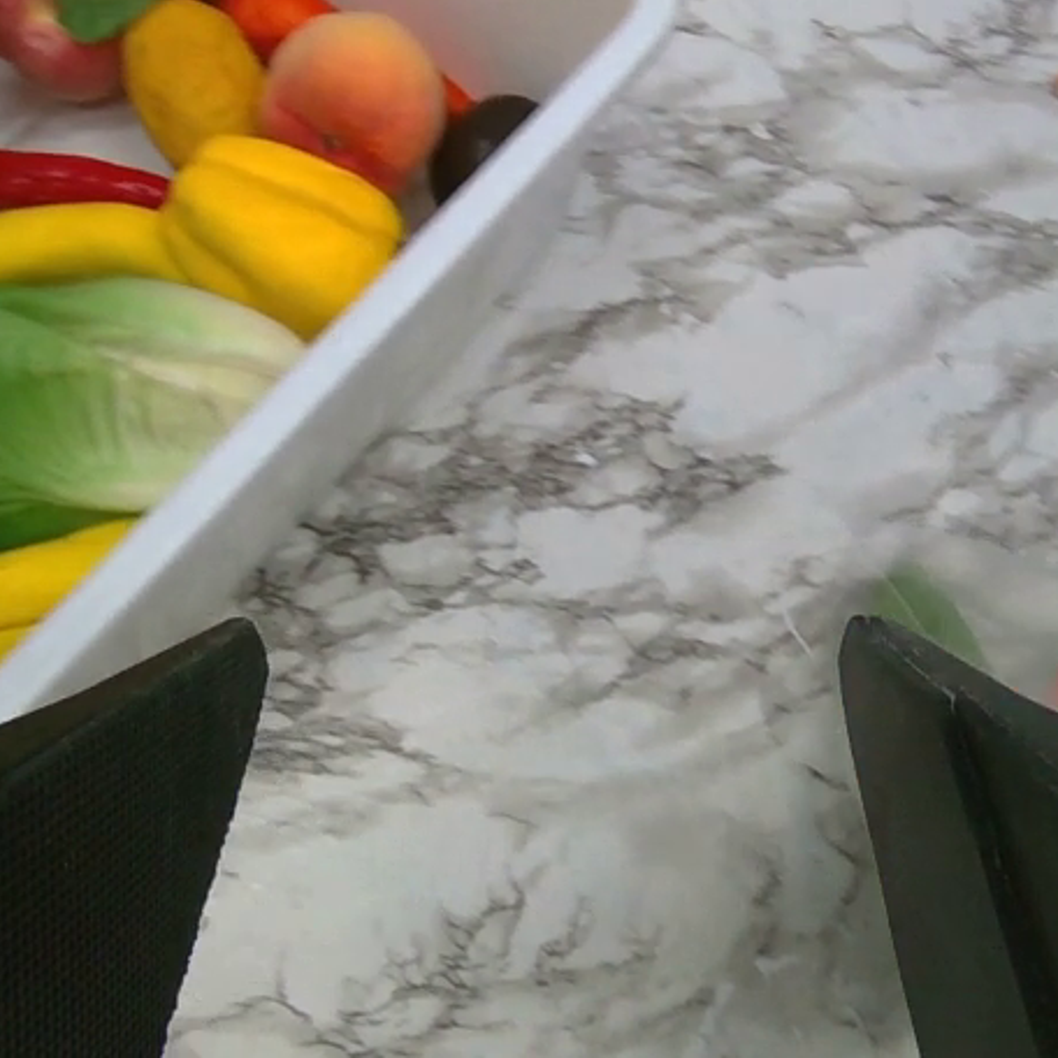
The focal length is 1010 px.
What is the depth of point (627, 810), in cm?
40.8
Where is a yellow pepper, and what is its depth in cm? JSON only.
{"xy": [281, 228], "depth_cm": 38.2}
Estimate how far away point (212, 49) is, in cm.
42.4
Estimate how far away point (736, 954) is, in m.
0.396
